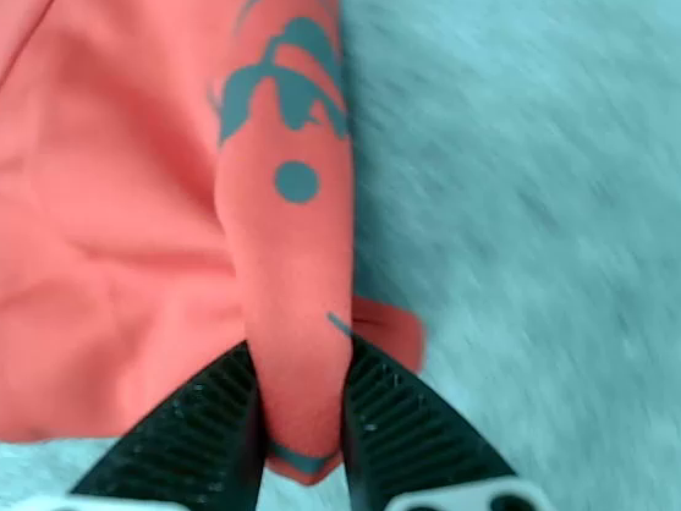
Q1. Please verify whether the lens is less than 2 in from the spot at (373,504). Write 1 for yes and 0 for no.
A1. 0

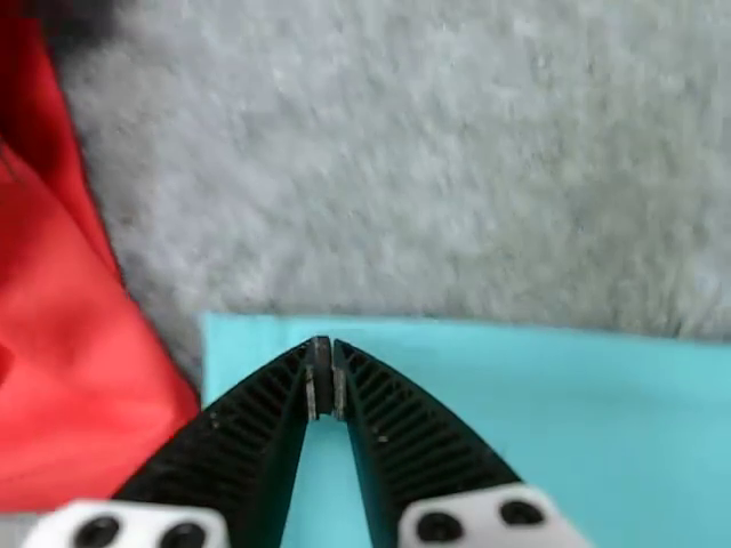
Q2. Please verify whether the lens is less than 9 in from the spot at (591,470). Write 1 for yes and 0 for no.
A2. 1

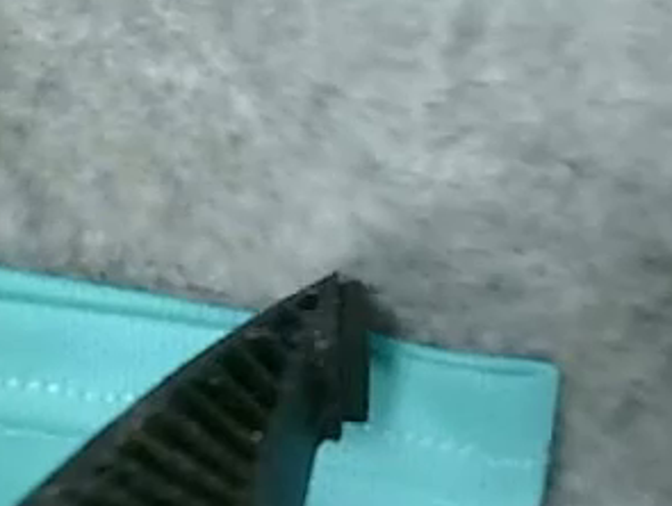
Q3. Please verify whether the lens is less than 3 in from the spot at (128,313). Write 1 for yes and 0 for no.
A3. 0

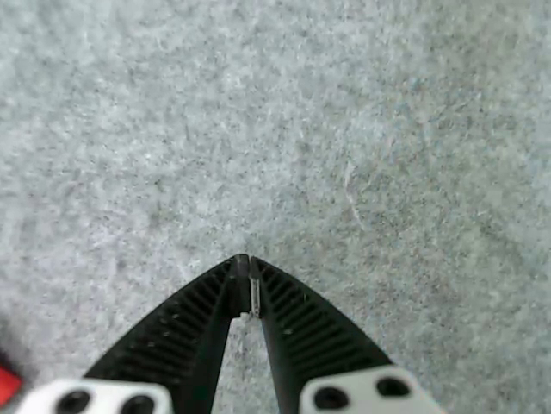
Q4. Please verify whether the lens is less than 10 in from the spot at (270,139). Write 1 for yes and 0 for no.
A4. 1

